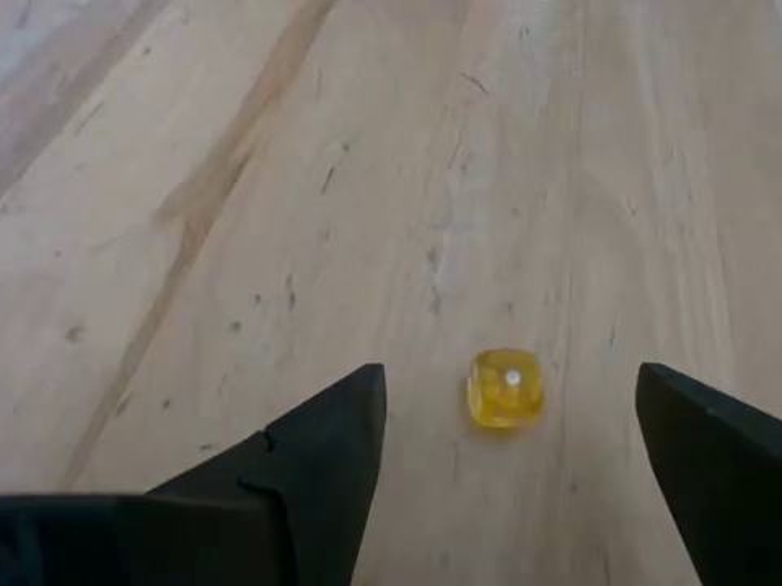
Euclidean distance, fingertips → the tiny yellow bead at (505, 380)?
4 millimeters.
